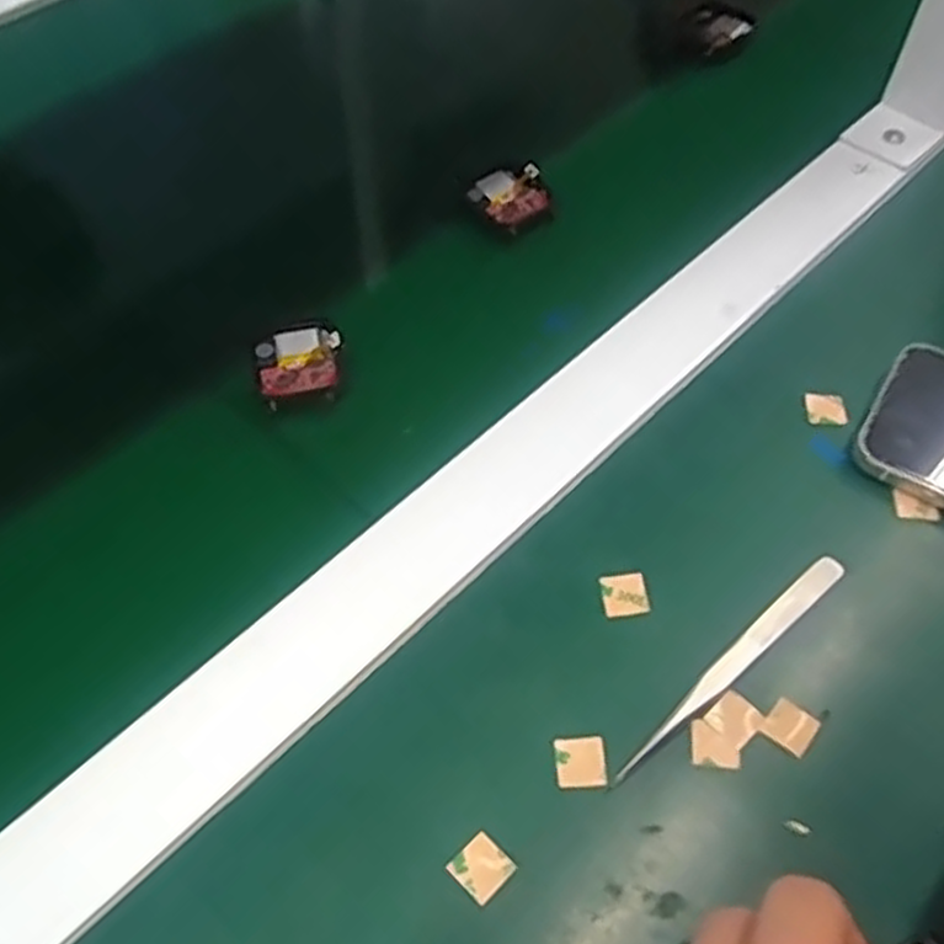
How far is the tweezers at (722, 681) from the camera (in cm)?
31.2
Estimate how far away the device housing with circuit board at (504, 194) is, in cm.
43.8
